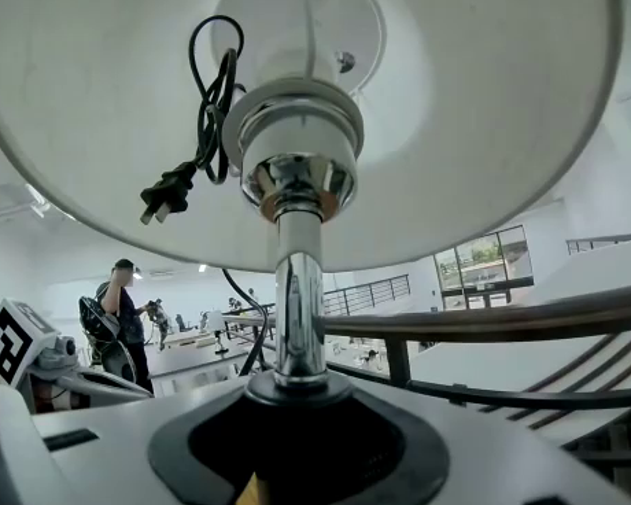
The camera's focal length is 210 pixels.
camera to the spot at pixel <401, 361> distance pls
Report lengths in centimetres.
The depth is 58 cm.
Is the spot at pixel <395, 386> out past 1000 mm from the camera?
No.
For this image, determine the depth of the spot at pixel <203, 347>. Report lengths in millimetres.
1953 mm from the camera.
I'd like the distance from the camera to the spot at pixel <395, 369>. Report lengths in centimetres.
Roughly 59 cm from the viewpoint.
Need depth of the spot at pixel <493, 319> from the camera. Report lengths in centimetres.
Looks like 38 cm.
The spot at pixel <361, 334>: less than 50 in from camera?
Yes.
